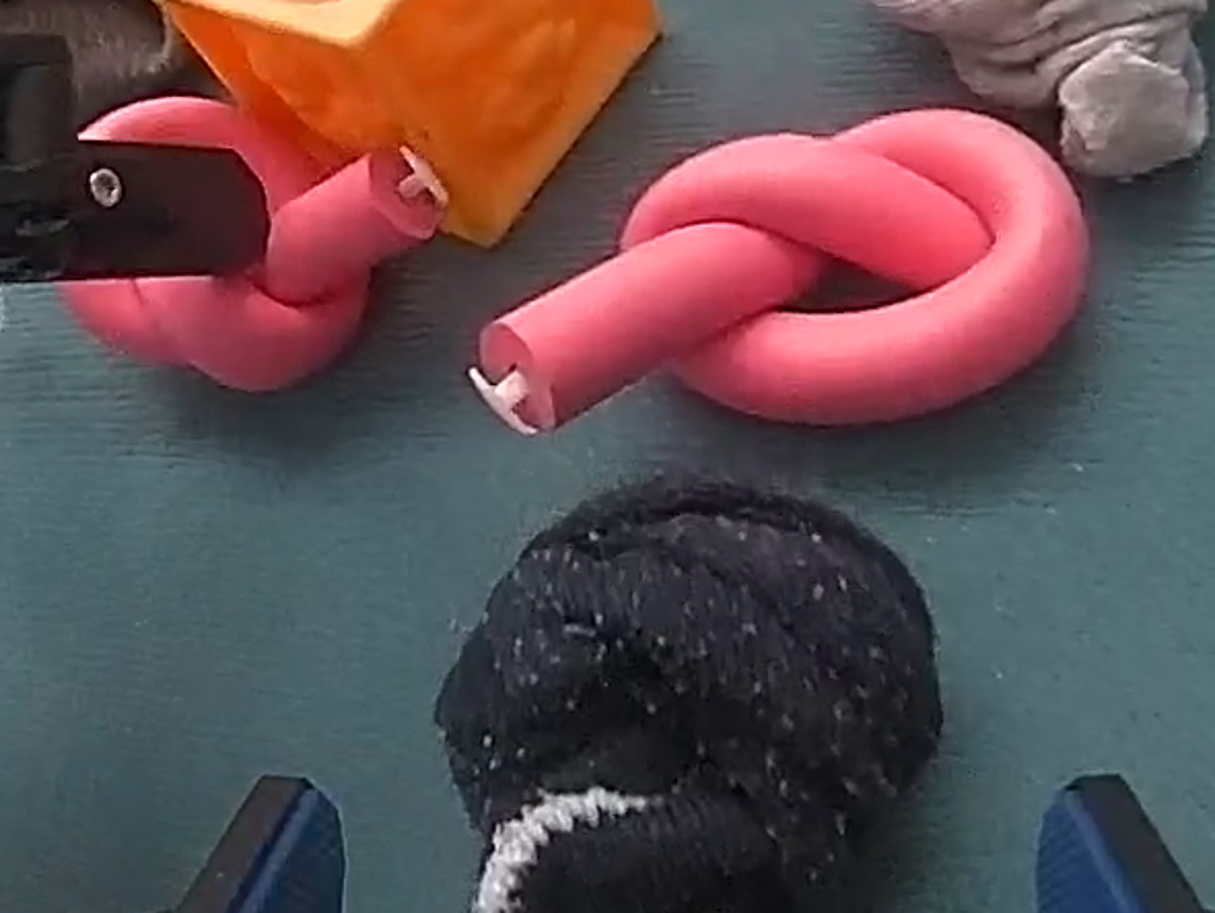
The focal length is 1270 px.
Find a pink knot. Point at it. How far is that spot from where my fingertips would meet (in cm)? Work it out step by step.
Where the fingertips would meet: at (696, 815), depth ≈ 12.9 cm
Pink knot: at (958, 211), depth ≈ 16.8 cm
Forward = object depth - fingertip depth = 16.8 - 12.9 = 3.9 cm
Right of the fingertips ≈ 3.6 cm
Down from the fingertips ≈ -7.1 cm
Straight-line distance = √(forward² + right² + down²) = √(3.9² + 3.6² + (-7.1)²) = 8.9 cm
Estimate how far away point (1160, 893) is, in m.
0.094
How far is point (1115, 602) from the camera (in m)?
0.160
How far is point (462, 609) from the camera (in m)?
0.183
